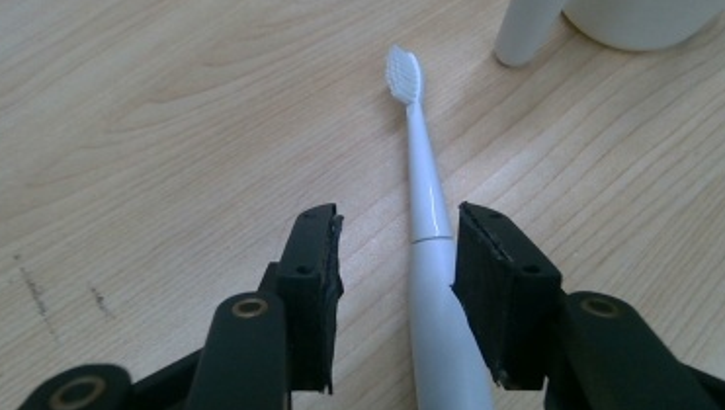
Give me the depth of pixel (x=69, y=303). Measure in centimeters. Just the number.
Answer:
16.5
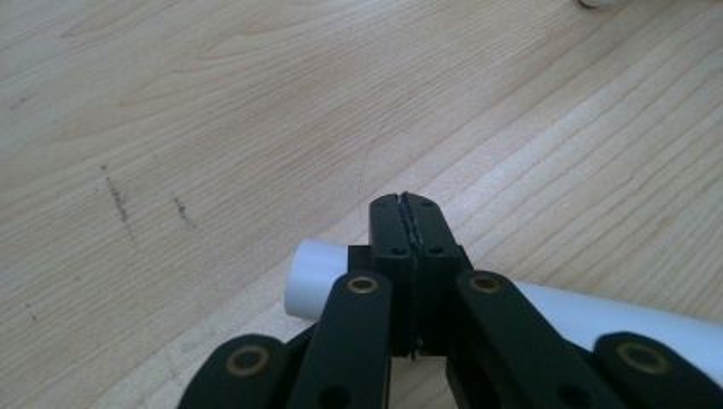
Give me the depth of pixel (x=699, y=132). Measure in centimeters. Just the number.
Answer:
14.6
